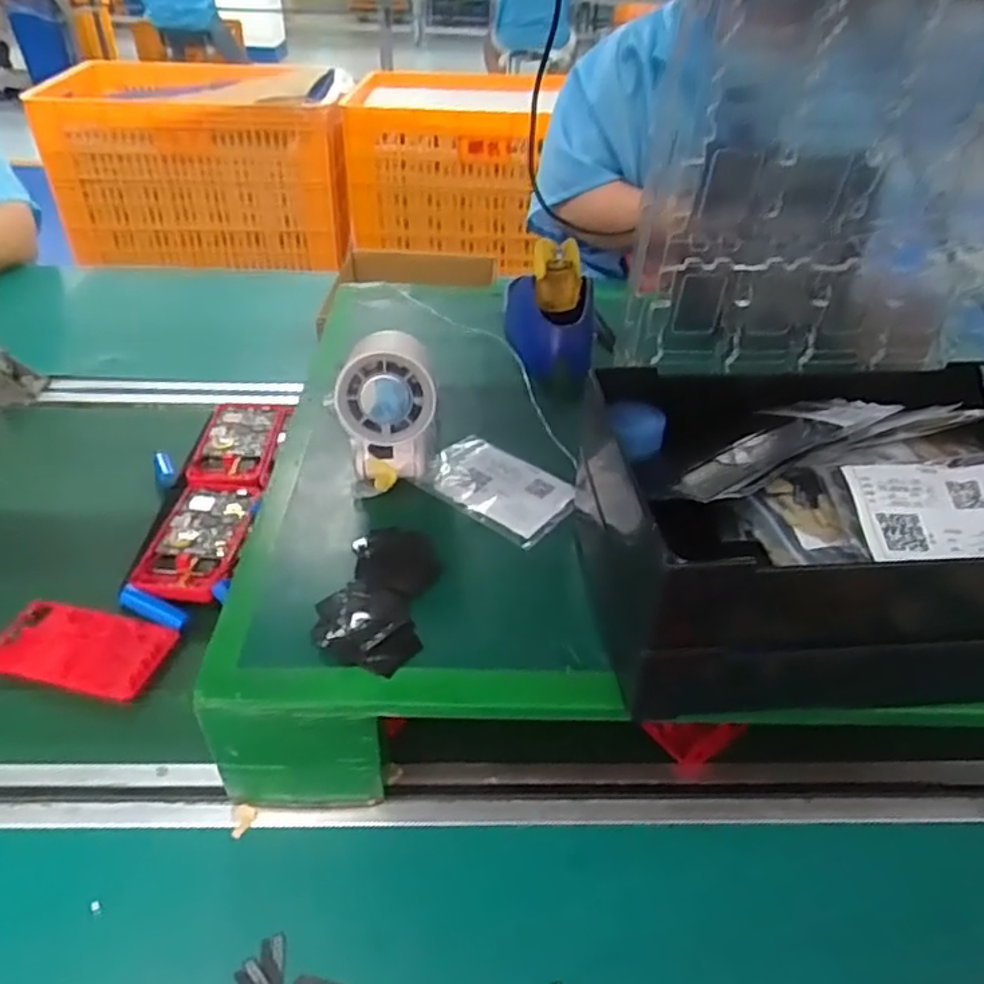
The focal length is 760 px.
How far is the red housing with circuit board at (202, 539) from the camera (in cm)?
60.4
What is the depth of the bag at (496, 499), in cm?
52.0
